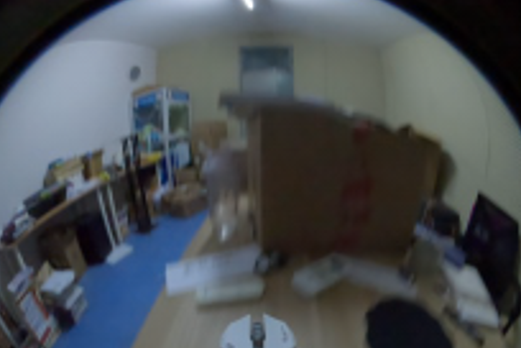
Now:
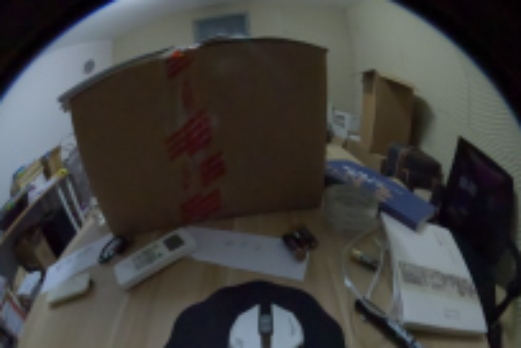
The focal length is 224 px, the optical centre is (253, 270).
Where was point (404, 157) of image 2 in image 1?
[431, 208]
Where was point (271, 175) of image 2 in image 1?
[390, 227]
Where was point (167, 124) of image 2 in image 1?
[345, 175]
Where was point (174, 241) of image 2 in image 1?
[336, 264]
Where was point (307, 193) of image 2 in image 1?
[403, 241]
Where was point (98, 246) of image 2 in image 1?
[244, 258]
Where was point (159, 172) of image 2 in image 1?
[328, 209]
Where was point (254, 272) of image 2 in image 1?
[393, 290]
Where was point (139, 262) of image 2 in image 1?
[317, 276]
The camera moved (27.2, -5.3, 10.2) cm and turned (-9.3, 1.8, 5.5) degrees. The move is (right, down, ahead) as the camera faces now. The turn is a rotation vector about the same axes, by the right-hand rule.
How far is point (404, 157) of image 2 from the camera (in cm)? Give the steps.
In image 1: (431, 208)
Lens distortion: too large to triangulate
Estimated depth ≈ 113.2 cm
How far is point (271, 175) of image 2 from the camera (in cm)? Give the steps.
In image 1: (390, 227)
Lens distortion: too large to triangulate
Estimated depth ≈ 34.3 cm
